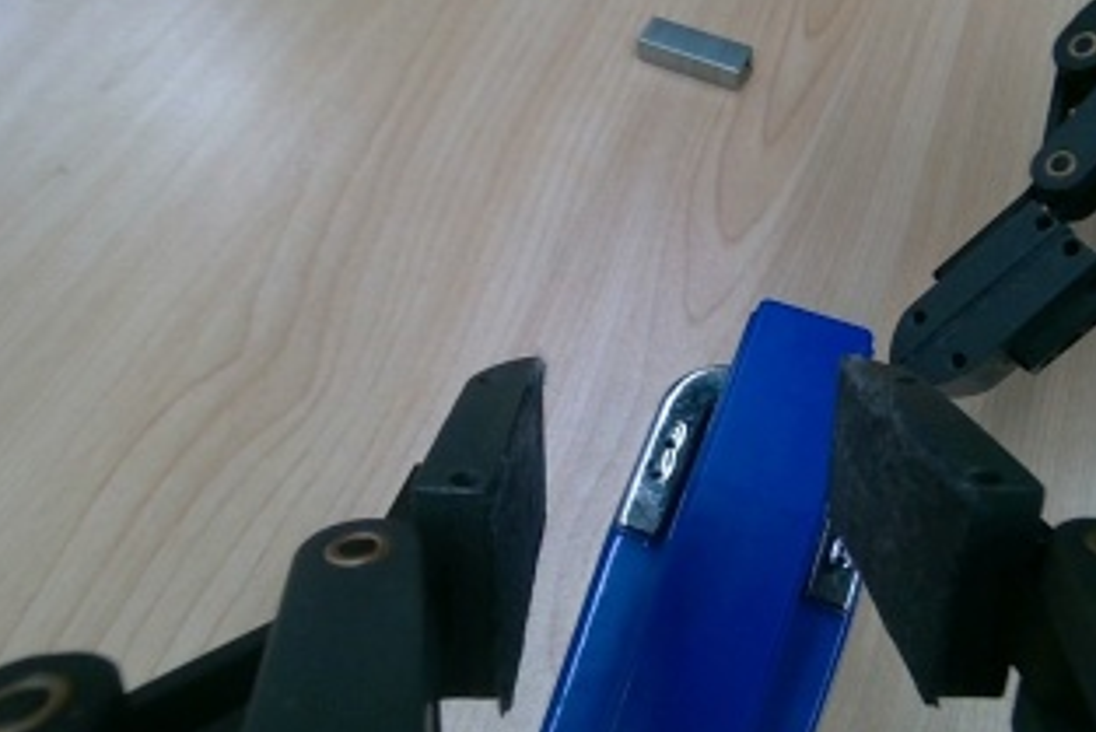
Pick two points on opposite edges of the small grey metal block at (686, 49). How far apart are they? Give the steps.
Actual span ≈ 3.5 cm
Endpoints: (643, 35), (746, 70)
Span in the image = √((746 − 643)² + (70 − 35)²) = 109 px
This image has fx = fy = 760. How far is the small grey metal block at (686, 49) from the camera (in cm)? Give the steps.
Distance = focal length × actual span / span in the image = 760 × 3.5 / 109 = 24.4 cm
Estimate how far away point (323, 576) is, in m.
0.067
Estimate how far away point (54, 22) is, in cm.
27.5
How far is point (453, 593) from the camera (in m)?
0.076
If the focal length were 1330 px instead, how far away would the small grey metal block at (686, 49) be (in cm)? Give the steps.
Distance = focal length × actual span / span in the image = 1330 × 3.5 / 109 = 42.7 cm
